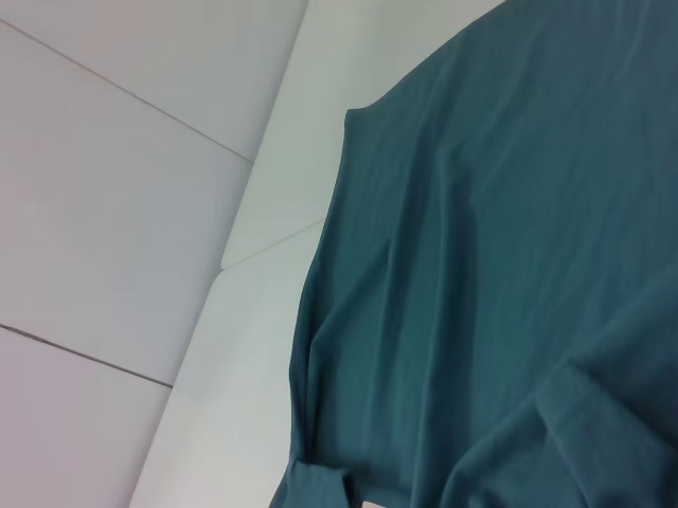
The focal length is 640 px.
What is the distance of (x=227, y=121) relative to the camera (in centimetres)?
110.1

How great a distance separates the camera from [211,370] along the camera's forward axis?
33.26 inches

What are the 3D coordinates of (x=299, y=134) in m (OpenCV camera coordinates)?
(-0.067, -0.181, 0.943)

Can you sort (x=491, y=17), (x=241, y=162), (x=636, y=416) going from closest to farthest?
(x=636, y=416)
(x=491, y=17)
(x=241, y=162)

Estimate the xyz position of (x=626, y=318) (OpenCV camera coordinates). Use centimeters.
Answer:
(14.2, 3.1, 32.7)

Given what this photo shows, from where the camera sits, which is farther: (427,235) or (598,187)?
(427,235)

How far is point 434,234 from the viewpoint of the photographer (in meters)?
0.517

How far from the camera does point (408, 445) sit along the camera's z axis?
0.435 metres

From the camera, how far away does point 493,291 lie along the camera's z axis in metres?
0.429

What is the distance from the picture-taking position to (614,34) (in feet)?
1.458

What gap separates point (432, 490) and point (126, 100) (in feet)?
2.744

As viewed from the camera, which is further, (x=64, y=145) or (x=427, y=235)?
(x=64, y=145)

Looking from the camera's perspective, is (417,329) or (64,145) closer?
(417,329)

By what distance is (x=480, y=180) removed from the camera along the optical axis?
498 mm

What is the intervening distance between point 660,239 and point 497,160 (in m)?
0.173

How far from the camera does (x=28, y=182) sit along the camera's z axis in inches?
36.01

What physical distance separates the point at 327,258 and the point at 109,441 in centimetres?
49.1

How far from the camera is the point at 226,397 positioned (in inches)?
29.88

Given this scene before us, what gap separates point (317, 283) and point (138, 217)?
464 mm

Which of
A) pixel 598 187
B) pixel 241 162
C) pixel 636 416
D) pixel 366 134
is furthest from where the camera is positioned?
pixel 241 162

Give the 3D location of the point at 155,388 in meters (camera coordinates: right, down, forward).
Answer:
(-0.285, 0.198, 0.972)

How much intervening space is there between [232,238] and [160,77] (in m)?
0.286

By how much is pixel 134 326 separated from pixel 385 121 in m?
0.519
